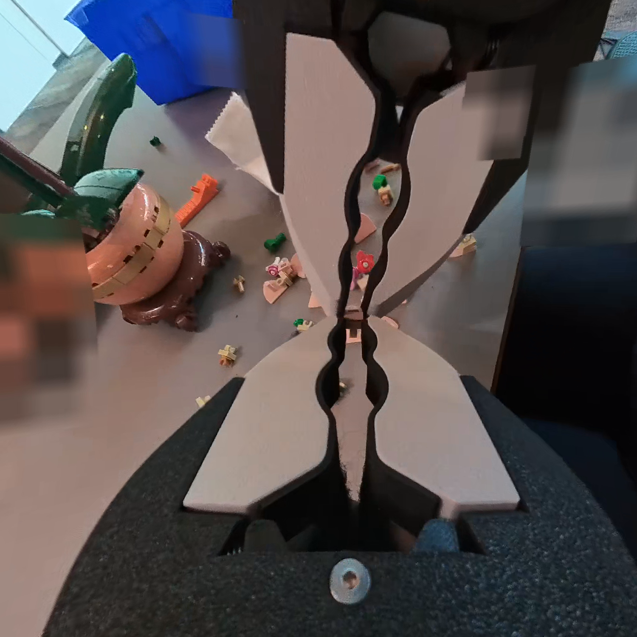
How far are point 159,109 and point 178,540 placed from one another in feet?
1.805

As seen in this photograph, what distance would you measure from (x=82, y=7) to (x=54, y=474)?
1.471ft

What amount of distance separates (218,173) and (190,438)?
0.315 meters

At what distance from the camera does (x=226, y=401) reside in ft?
0.291

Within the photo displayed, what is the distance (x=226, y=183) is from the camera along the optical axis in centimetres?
33.0

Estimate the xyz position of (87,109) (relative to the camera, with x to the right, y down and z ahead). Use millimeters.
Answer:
(-127, -115, 215)

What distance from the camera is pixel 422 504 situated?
0.201 feet

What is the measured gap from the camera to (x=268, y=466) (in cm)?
7.0

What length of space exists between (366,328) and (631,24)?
170.4 centimetres

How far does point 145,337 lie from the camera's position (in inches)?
10.88

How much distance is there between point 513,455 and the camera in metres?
0.066

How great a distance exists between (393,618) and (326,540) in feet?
0.405

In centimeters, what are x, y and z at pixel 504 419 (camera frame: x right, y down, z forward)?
(4.4, 2.4, 7.5)

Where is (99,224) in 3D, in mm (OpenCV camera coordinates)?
(-89, -37, 154)

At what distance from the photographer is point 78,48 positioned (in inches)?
167.88

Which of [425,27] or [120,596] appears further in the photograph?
[425,27]

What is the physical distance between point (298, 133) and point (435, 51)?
45 millimetres

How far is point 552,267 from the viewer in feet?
0.902

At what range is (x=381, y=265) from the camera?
0.425 feet

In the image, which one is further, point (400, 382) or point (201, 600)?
point (400, 382)
